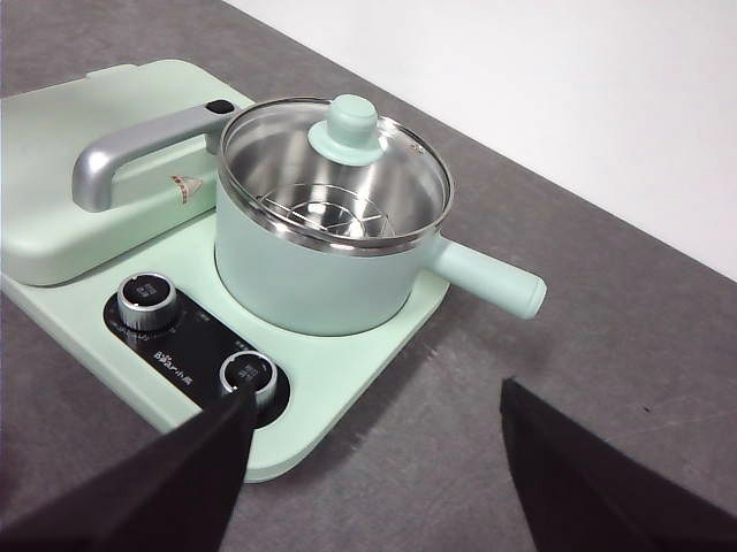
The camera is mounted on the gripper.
How far is the spot at (301,282) from me, looking through this camera? (in cm) Round it. Reply in plain English.
Approximately 32 cm.

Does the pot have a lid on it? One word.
Yes

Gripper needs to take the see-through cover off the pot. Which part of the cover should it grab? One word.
Knob

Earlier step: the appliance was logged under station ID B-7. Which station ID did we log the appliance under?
Station B-7

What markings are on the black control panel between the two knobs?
White Bear logo and lettering

